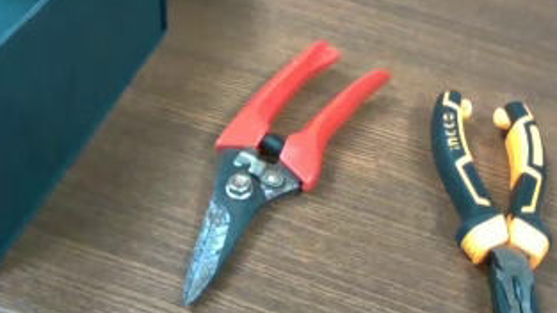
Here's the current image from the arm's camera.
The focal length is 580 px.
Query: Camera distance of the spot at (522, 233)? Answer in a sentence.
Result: The spot at (522, 233) lies at roughly 25.1 centimetres from the camera.
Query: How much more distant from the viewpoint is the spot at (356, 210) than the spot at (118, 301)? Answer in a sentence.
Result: Along the viewing axis, the spot at (356, 210) lies beyond the spot at (118, 301) by 4.4 centimetres.
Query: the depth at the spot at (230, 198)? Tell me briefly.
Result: The spot at (230, 198) is at a depth of 26.0 centimetres.
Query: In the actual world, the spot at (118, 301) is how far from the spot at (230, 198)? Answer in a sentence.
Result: The segment joining the spot at (118, 301) and the spot at (230, 198) has a length of 6.5 centimetres.
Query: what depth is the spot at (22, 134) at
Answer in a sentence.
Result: From the viewpoint of this photo, the spot at (22, 134) is 23.4 centimetres away.
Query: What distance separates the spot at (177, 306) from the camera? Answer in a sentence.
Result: From where the picture was taken, the spot at (177, 306) is about 23.2 centimetres away.
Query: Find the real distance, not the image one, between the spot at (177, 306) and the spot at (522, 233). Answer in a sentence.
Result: A straight line from the spot at (177, 306) to the spot at (522, 233) would be 15.3 centimetres long.
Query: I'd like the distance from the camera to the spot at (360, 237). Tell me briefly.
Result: The spot at (360, 237) sits 26.4 centimetres from the camera.
